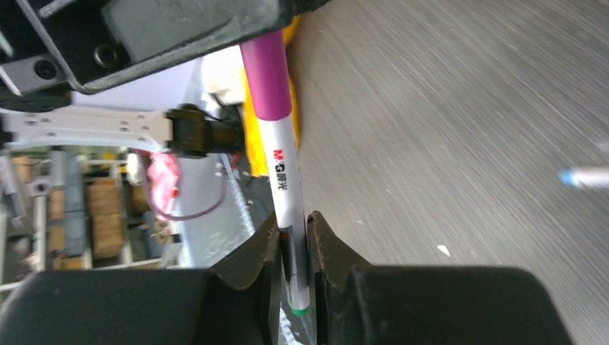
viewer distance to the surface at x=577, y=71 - 220 mm
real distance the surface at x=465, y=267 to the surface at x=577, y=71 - 272 mm
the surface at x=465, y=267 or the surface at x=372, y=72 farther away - The surface at x=372, y=72
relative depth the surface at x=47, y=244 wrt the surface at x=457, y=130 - 2815 mm
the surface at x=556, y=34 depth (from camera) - 229 mm
